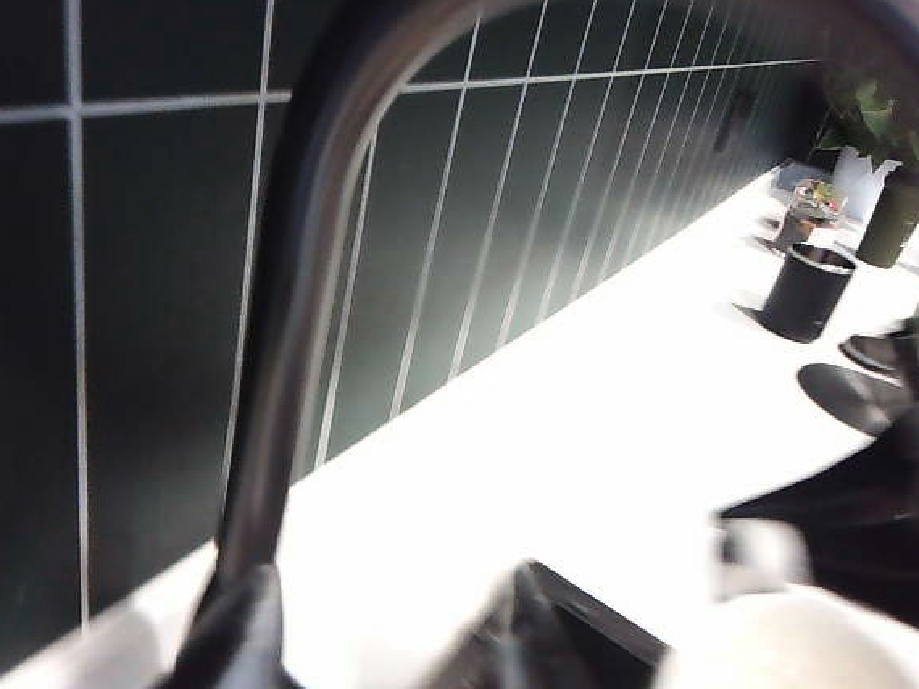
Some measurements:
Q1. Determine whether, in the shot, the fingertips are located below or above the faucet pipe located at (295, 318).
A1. Below.

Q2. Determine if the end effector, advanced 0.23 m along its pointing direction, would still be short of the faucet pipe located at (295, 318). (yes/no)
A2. No.

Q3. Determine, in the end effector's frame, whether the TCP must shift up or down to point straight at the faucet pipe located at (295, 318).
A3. Down.

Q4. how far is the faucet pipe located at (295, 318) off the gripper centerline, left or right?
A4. 4.2 cm left.

